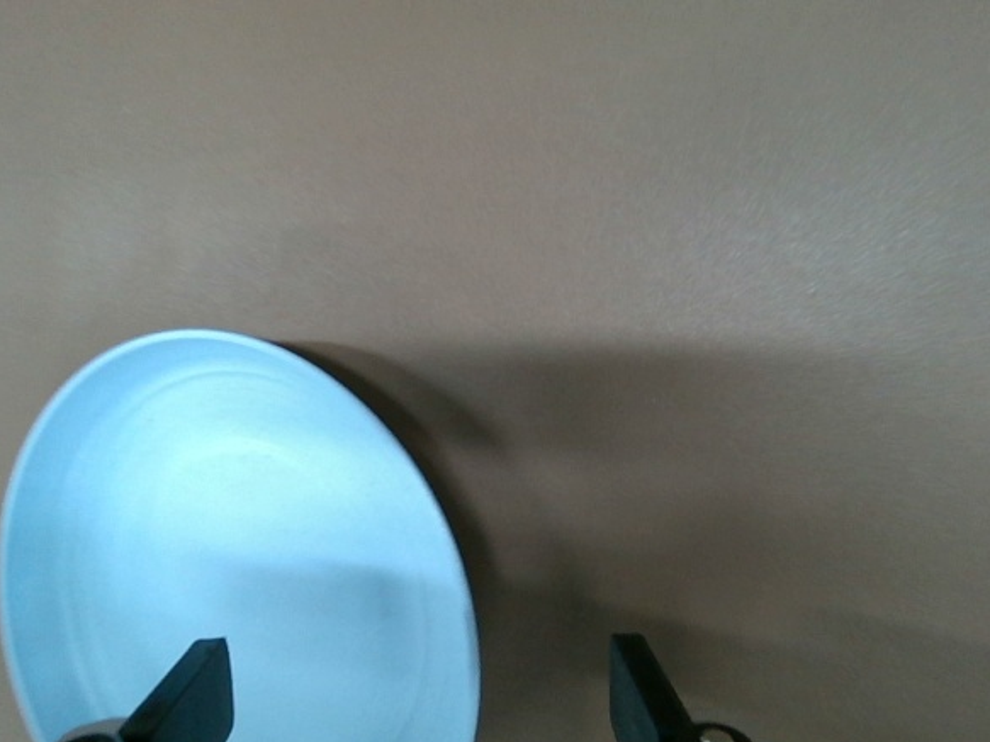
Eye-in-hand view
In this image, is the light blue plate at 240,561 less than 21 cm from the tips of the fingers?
Yep.
